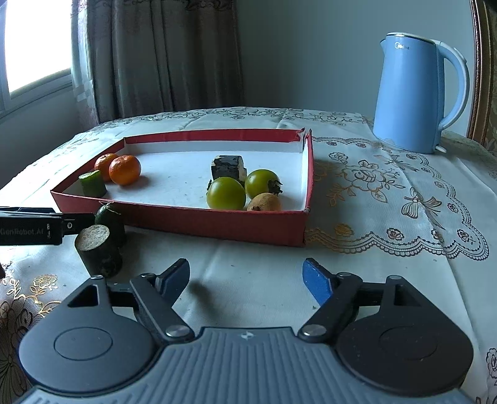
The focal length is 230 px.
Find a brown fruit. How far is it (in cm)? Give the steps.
Pixel: (264, 202)
Opposite edges: (249, 202), (280, 202)
Size in the image = 280 - 249 = 31 px
True size ≈ 2.5 cm
Distance = focal length · true size / size in the image = 230 · 2.5 / 31 = 18.5 cm
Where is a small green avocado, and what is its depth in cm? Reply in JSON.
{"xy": [107, 214], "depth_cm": 17.3}
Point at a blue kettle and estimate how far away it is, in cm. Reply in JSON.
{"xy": [419, 93], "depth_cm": 29.0}
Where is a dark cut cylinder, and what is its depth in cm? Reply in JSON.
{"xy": [98, 250], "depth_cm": 14.5}
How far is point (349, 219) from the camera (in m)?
0.20
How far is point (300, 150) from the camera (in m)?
0.32
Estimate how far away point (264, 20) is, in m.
0.94
